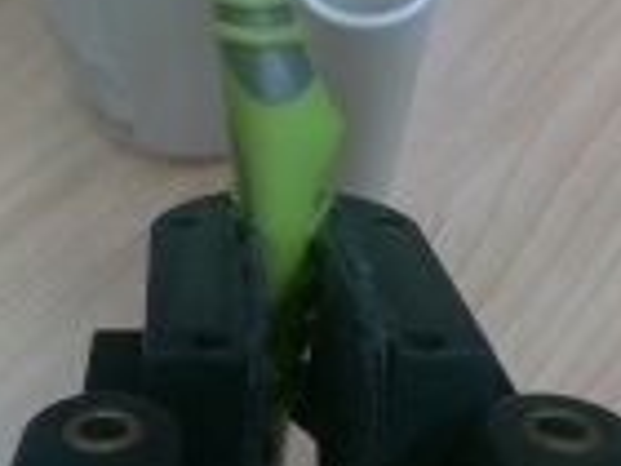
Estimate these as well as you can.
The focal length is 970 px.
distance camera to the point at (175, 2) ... 18.4 cm.
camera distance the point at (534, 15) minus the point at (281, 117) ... 16.7 cm.
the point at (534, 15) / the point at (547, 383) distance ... 10.1 cm.
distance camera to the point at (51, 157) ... 24.4 cm.
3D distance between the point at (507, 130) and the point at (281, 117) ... 16.1 cm.
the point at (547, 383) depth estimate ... 22.1 cm.
